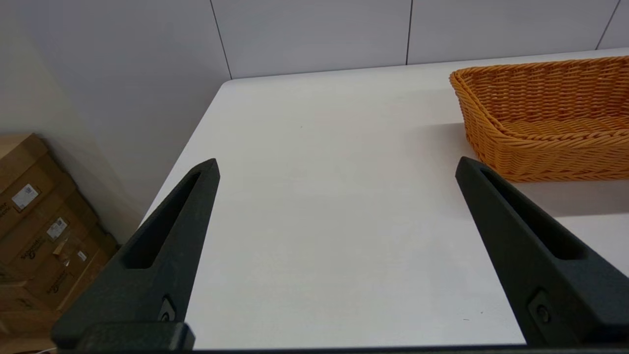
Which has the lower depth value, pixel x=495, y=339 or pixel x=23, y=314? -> Pixel x=495, y=339
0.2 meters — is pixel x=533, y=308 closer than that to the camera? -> Yes
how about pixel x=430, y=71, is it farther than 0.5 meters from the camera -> Yes
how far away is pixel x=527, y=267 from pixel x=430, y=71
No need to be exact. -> Approximately 0.67 meters
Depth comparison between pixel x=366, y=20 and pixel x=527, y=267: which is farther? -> Pixel x=366, y=20
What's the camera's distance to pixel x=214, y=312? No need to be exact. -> Approximately 0.30 meters
